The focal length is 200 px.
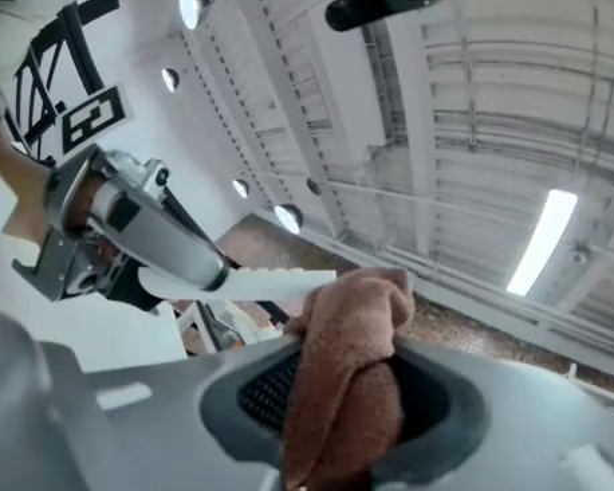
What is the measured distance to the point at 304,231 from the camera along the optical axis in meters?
4.648

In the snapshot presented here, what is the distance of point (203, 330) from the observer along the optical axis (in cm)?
79.4

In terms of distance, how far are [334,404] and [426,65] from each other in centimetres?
211.2

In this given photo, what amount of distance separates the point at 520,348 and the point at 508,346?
0.161m

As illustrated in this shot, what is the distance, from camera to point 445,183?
1.800 meters

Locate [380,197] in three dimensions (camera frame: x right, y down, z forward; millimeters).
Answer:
(970, -645, 2544)

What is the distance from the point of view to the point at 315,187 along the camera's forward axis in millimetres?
2852

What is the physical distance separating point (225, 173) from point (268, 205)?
5.568 feet

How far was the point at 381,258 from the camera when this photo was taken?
3.181 meters

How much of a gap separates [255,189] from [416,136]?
5675 mm

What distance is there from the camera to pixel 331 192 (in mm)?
3543

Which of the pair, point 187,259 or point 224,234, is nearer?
point 187,259

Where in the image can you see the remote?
[251, 287]

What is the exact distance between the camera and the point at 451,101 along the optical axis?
3.976 ft

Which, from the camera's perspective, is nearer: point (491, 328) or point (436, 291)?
point (491, 328)

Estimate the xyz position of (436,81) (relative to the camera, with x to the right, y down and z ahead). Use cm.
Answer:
(104.1, -141.4, 118.8)

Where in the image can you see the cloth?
(343,392)

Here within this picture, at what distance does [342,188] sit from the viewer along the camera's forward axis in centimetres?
329.8

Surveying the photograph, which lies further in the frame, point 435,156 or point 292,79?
point 292,79
